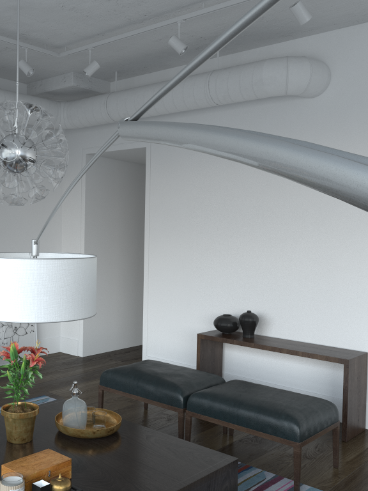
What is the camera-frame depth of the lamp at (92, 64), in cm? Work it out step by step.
Opposite edges: (92, 48), (84, 73)
True size across the line of sight ≈ 23.0 cm
Apparent size = √((92 - 84)² + (73 - 48)²) = 26 px
Focal length ≈ 570 px
Distance = focal length × true size / apparent size = 570 × 23.0 / 26 = 504.2 cm
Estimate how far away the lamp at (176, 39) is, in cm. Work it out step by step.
Opposite edges: (177, 22), (185, 51)
True size across the line of sight ≈ 23.2 cm
Apparent size = √((185 - 177)² + (51 - 22)²) = 30 px
Distance = focal length × true size / apparent size = 570 × 23.2 / 30 = 440.8 cm
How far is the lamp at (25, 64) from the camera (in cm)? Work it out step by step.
Opposite edges: (25, 48), (33, 73)
True size across the line of sight ≈ 23.4 cm
Apparent size = √((33 - 25)² + (73 - 48)²) = 26 px
Distance = focal length × true size / apparent size = 570 × 23.4 / 26 = 513.0 cm
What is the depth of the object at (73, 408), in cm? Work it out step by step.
Opposite edges: (76, 381), (74, 428)
True size across the line of sight ≈ 26.8 cm
Apparent size = √((76 - 74)² + (428 - 381)²) = 47 px
Distance = focal length × true size / apparent size = 570 × 26.8 / 47 = 325.0 cm
